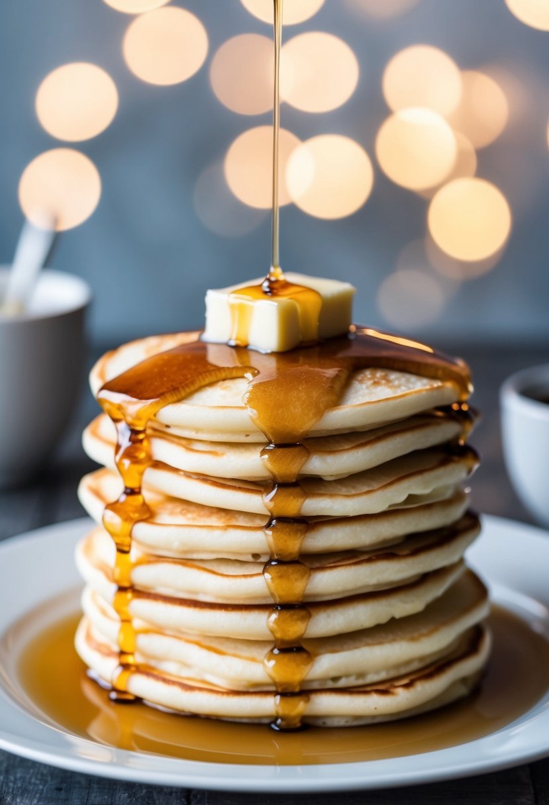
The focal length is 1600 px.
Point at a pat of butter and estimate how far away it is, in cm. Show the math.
Pixel: (279, 314)
Opposite edges: (206, 322), (351, 308)
Apparent span = sqrt((351 - 206)**2 + (322 - 308)**2) = 146 px
Real span ~ 4.2 cm
Depth = focal length * real span / apparent span = 1600 * 4.2 / 146 = 46.0 cm
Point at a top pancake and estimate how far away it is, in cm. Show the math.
Pixel: (235, 420)
Opposite edges: (90, 384), (457, 400)
Apparent span = sqrt((457 - 90)**2 + (400 - 384)**2) = 367 px
Real span ~ 10.1 cm
Depth = focal length * real span / apparent span = 1600 * 10.1 / 367 = 44.0 cm
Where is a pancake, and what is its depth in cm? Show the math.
Pixel: (320, 700)
Opposite edges: (85, 661), (471, 686)
Apparent span = sqrt((471 - 85)**2 + (686 - 661)**2) = 387 px
Real span ~ 10.7 cm
Depth = focal length * real span / apparent span = 1600 * 10.7 / 387 = 44.2 cm
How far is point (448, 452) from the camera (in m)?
0.468
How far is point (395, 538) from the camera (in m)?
0.452
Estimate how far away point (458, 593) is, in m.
0.480
